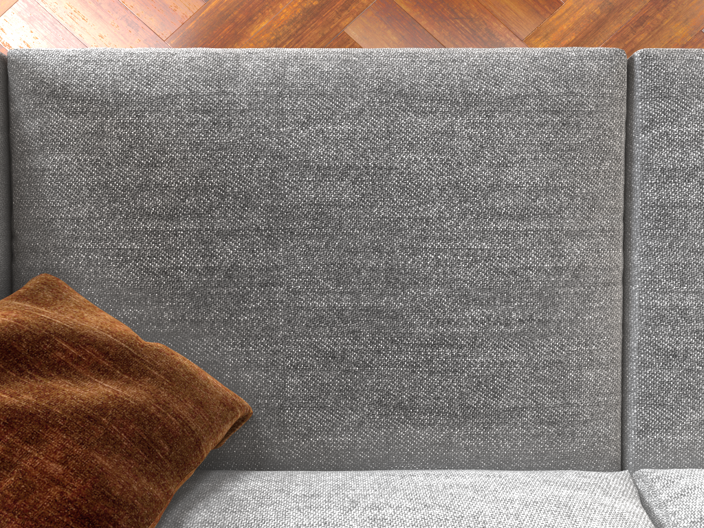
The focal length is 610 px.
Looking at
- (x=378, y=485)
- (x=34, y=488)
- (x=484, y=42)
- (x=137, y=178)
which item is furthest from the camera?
(x=484, y=42)

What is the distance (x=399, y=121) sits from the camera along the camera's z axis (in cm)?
116

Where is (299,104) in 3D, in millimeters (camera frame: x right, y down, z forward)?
(-100, -328, 1160)

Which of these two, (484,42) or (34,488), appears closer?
(34,488)

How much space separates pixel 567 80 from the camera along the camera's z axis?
1.16m

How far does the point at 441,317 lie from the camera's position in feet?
3.82

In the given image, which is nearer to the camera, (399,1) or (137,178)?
(137,178)

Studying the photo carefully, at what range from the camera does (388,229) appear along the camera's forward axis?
1157mm

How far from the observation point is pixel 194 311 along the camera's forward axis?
3.80 ft

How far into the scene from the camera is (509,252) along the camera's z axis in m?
1.15

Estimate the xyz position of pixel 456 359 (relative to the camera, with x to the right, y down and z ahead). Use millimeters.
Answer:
(200, 158, 1169)

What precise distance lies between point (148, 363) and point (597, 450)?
862mm

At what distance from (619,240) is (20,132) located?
1167 millimetres

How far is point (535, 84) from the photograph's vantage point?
1.16 meters

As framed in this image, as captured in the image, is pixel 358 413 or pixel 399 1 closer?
pixel 358 413

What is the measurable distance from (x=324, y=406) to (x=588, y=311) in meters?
0.54

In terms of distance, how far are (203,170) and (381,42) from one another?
66 centimetres

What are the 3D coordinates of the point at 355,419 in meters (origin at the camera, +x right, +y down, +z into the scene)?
(0.01, 0.27, 1.18)

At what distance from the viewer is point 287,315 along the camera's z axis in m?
1.17

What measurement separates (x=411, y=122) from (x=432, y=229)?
0.21 metres

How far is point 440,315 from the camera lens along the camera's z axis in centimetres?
116

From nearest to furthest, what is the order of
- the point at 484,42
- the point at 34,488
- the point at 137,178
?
the point at 34,488 → the point at 137,178 → the point at 484,42

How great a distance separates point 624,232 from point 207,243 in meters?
0.82
